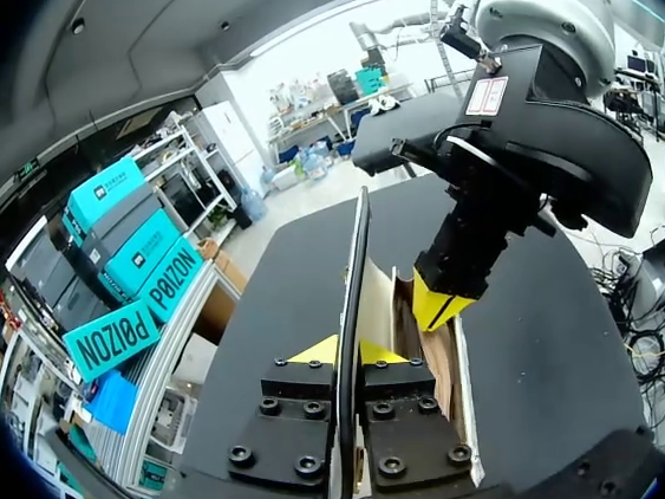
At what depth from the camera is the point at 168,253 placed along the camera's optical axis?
2.729 ft

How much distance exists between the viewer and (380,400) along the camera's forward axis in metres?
0.07

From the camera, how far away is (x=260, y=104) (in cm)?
440.1

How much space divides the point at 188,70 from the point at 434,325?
5347mm

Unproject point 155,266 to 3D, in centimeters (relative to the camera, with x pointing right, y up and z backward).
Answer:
(-66.0, -6.3, -75.8)

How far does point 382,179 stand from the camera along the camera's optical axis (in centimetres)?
266.1

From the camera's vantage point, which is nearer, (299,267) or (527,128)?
(527,128)

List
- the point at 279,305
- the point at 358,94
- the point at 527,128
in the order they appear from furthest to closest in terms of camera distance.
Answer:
the point at 358,94
the point at 279,305
the point at 527,128

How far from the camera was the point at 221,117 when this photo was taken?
354.6cm

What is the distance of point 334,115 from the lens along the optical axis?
415.7cm

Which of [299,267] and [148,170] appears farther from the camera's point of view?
[148,170]

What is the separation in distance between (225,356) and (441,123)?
1164mm

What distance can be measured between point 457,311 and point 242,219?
3759 millimetres

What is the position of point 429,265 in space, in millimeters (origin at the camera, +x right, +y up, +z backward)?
(57, -10, -141)

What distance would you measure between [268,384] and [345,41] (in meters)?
5.24

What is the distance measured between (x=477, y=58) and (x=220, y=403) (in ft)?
1.78

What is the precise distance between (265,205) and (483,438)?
3823 mm

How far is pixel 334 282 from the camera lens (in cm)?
47.8

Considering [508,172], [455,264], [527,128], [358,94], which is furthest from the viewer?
[358,94]

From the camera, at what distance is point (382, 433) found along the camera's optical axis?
57mm

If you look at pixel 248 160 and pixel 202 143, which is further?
pixel 248 160

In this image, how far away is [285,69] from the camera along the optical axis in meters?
3.95

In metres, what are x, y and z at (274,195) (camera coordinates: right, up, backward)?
(-1.002, 0.922, -4.169)
